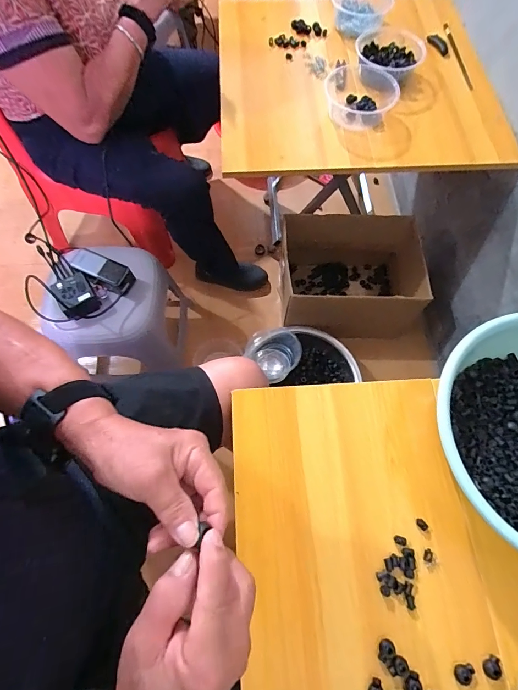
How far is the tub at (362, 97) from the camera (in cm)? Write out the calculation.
Opposite edges: (325, 95), (400, 95)
Actual size ≈ 15.2 cm
Size in the image = 400 - 325 = 75 px
Focal length ≈ 360 px
Depth = focal length * actual size / size in the image = 360 * 15.2 / 75 = 73.0 cm
